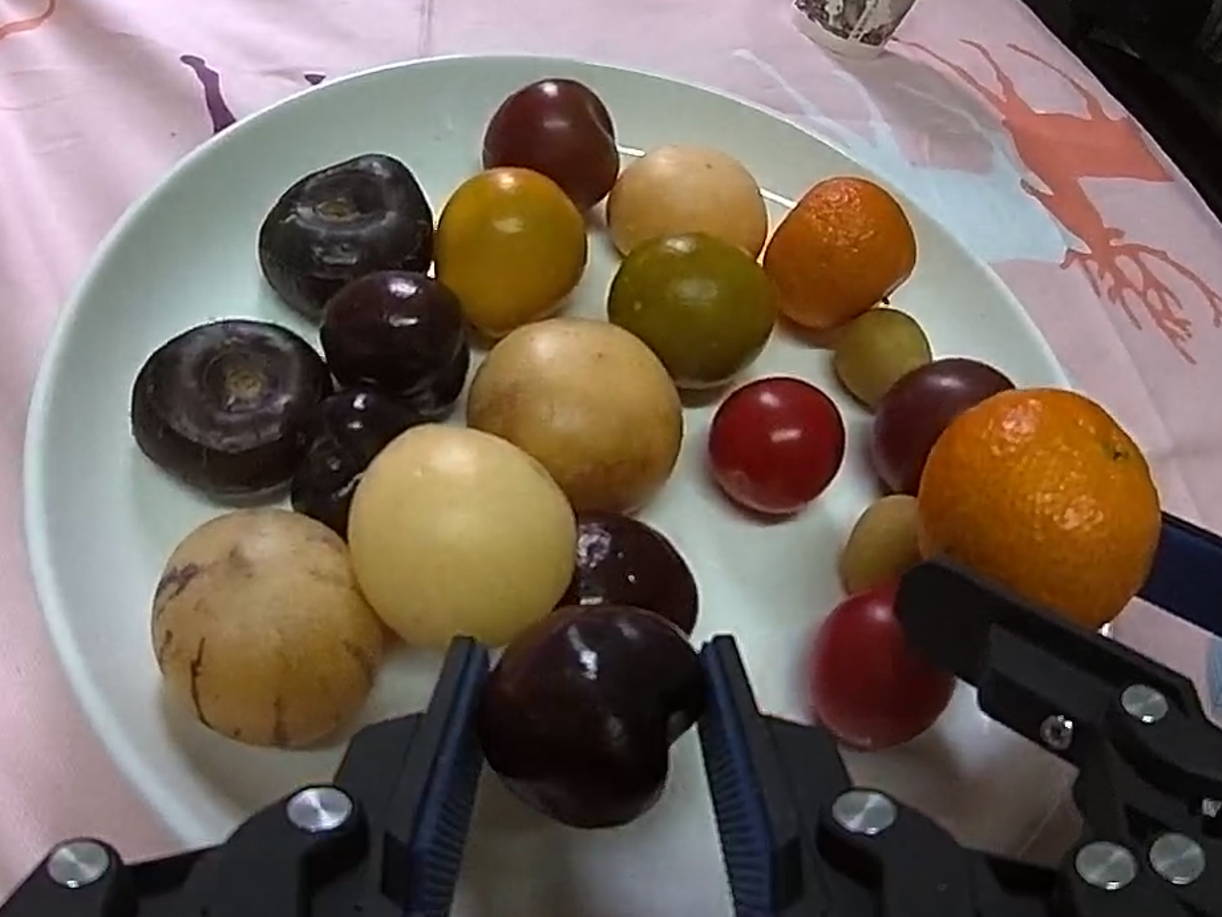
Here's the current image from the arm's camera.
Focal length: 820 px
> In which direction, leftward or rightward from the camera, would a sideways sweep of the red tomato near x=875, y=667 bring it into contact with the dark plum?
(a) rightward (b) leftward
b
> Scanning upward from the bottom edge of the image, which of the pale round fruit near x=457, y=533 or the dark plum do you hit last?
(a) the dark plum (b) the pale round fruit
b
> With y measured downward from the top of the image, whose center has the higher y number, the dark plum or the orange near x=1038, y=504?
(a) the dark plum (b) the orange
a
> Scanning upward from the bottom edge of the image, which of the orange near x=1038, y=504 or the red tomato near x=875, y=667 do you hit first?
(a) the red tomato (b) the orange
a
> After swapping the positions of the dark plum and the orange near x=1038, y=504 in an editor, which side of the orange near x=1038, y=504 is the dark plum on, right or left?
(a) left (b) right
b
